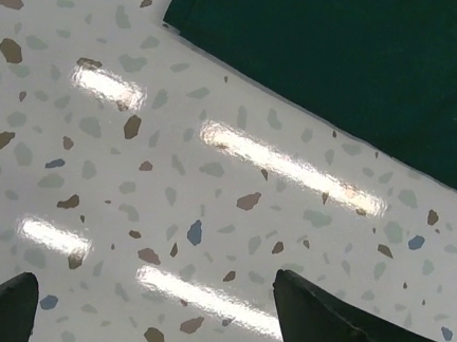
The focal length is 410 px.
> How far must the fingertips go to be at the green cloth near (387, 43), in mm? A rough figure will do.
Distance is 312 millimeters.
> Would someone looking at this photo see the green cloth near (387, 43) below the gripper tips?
No.
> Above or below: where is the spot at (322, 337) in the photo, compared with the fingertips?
In the photo, the spot at (322, 337) is below the fingertips.
